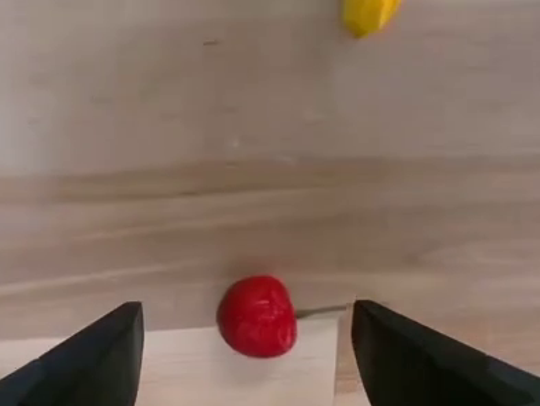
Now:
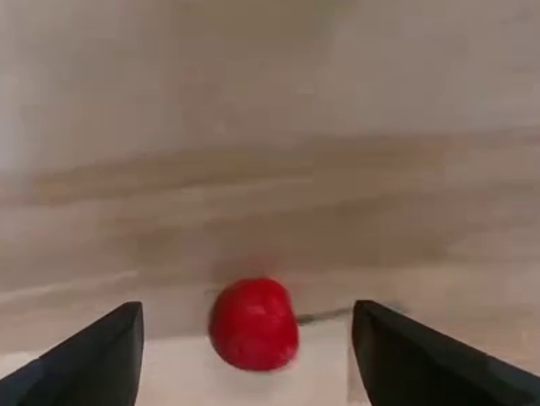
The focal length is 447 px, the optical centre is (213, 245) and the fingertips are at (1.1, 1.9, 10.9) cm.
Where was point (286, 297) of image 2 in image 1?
[286, 294]
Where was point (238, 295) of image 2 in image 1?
[244, 290]
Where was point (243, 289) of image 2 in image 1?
[249, 285]
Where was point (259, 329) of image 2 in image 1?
[262, 321]
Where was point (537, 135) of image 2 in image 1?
[508, 164]
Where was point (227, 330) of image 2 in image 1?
[234, 321]
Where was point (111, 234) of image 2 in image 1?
[131, 233]
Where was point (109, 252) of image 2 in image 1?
[128, 248]
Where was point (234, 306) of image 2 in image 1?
[240, 299]
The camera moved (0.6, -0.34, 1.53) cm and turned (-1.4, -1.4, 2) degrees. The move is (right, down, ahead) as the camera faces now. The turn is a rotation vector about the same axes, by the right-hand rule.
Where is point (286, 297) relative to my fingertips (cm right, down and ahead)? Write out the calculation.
Same point in image 1: (286, 294)
Lens distortion: small
With the camera's turn undone = (286, 294) rotated by (1.4, 1.4, -2) degrees = (299, 280)
Parallax in y = 280 − 297 = -17 px
Pixels from centre = 280 − 245 = 35 px
Depth = (focal length × move down − pixels from centre × move ahead) ÷ parallax = (447 × (-0.34) − 35 × 1.53) ÷ (-17) = (-151.98 − 53.55) ÷ (-17) = -205.53 ÷ (-17) = 12.1 cm
Right of the camera = (x − centre x) × depth ÷ focal length = (286 − 213) × 12.1 ÷ 447 = 2.0 cm
Down from the camera = (y − centre y) × depth ÷ focal length = (297 − 245) × 12.1 ÷ 447 = 1.4 cm
From the fingertips = (right, down, depth) − fingertips = (2.0, 1.4, 12.1) − (1.1, 1.9, 10.9) = (0.9, -0.5, 1.2) cm
Between the fingers? maybe
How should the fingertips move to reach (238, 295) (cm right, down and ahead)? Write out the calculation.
Same point in image 1: (244, 290)
Lens distortion: small
With the camera's turn undone = (244, 290) rotated by (1.4, 1.4, -2) degrees = (256, 278)
Parallax in x = 256 − 238 = 18 px
Pixels from centre = 256 − 213 = 43 px
Depth = (focal length × move right − pixels from centre × move ahead) ÷ parallax = (447 × 0.6 − 43 × 1.53) ÷ 18 = (268.2 − 65.79) ÷ 18 = 202.41 ÷ 18 = 11.2 cm
Right of the camera = (x − centre x) × depth ÷ focal length = (238 − 213) × 11.2 ÷ 447 = 0.6 cm
Down from the camera = (y − centre y) × depth ÷ focal length = (295 − 245) × 11.2 ÷ 447 = 1.3 cm
From the fingertips = (right, down, depth) − fingertips = (0.6, 1.3, 11.2) − (1.1, 1.9, 10.9) = (-0.5, -0.6, 0.3) cm
Between the fingers? yes
